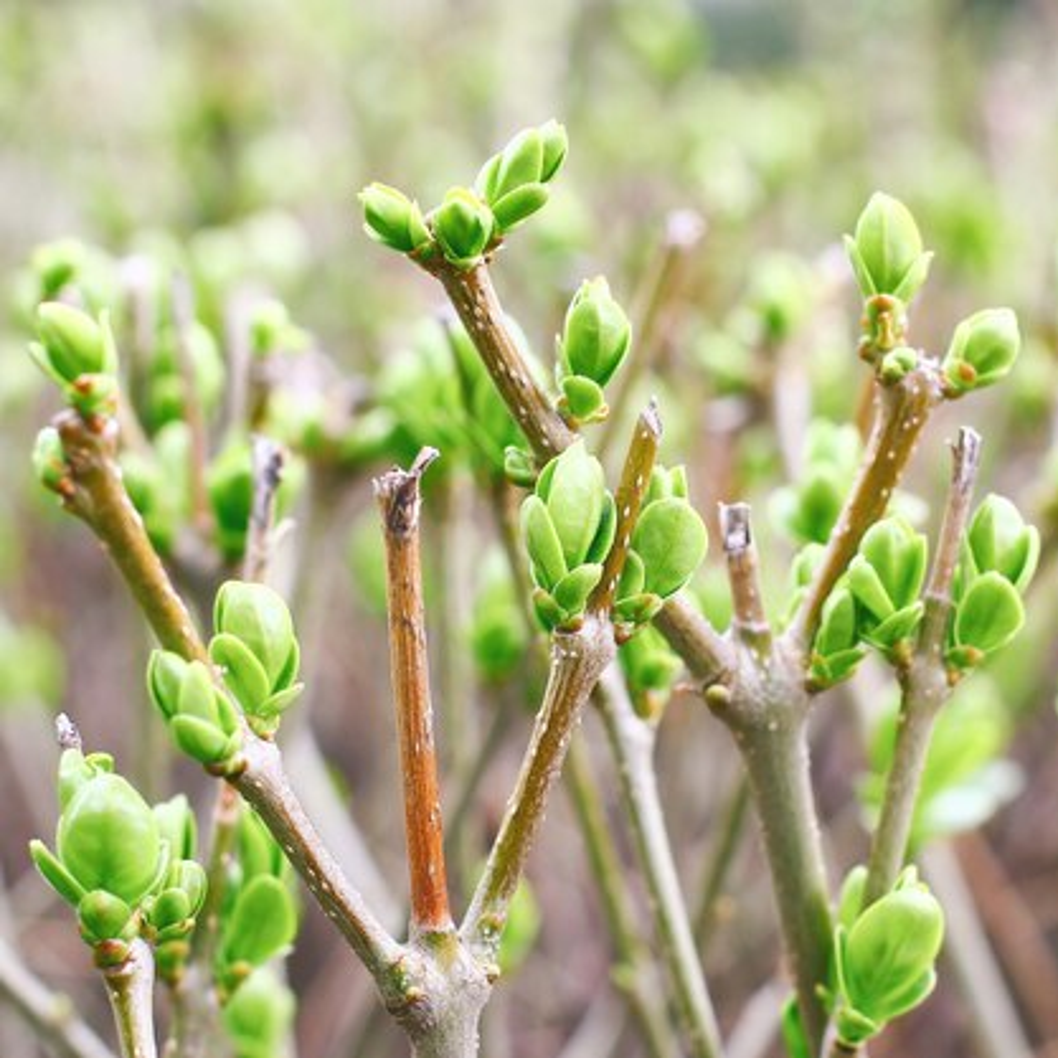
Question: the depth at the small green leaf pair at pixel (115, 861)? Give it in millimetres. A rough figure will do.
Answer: Maybe 250 mm.

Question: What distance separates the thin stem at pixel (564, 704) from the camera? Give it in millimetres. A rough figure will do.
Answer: Looks like 256 mm.

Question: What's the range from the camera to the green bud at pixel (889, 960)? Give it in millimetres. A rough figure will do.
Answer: The green bud at pixel (889, 960) sits about 268 mm away.

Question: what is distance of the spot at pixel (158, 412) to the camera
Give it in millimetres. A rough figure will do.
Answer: Approximately 363 mm.

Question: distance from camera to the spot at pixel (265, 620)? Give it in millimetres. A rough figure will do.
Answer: About 260 mm from the camera.

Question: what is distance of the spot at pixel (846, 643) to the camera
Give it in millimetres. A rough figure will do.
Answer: About 278 mm from the camera.

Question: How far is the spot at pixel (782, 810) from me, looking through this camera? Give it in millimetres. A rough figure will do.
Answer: 280 mm or so.

